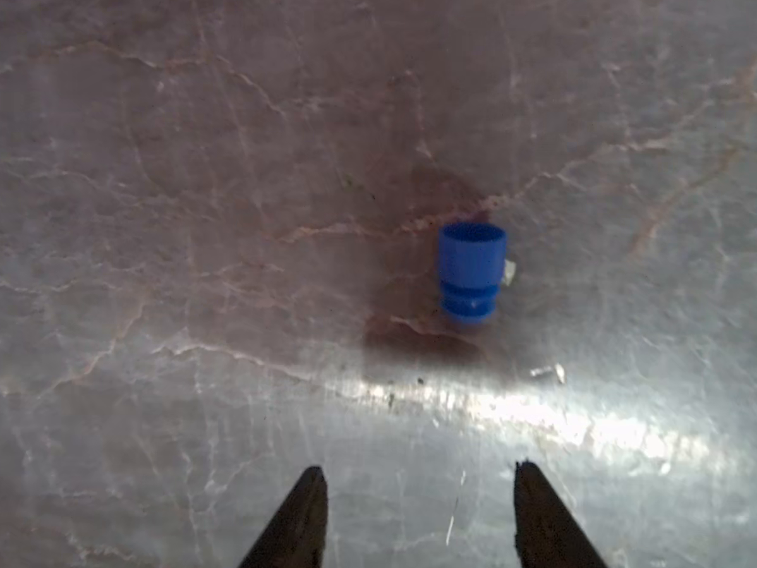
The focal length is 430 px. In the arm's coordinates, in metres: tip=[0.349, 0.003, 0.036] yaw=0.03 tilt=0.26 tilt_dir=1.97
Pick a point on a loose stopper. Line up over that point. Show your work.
Loose stopper: pixel (474, 271)
Where the gripper would land: (431, 418)
Gap right in the image ≈ 0.010 m
Gap up in the image ≈ 0.045 m
Image right, in the arm's axes = (cos(yaw), sin(yaw)) = (cos(0.03), sin(0.03)) = (1.000, 0.030)
Image up, in the arm's axes = (-sin(yaw), cos(yaw)) = (-0.030, 1.000)
Move = gap right * image right + gap up * image up = 0.010 * (1.000, 0.030) + 0.045 * (-0.030, 1.000) = (0.009, 0.045) m
Goal = tip + move = (0.349, 0.003) + (0.009, 0.045) = (0.358, 0.048) m
Length of the move = sqrt(0.009^2 + 0.045^2) = 0.046 m
Lined up before moving (within 0.02 m)? 0.046 >= 0.02, so no
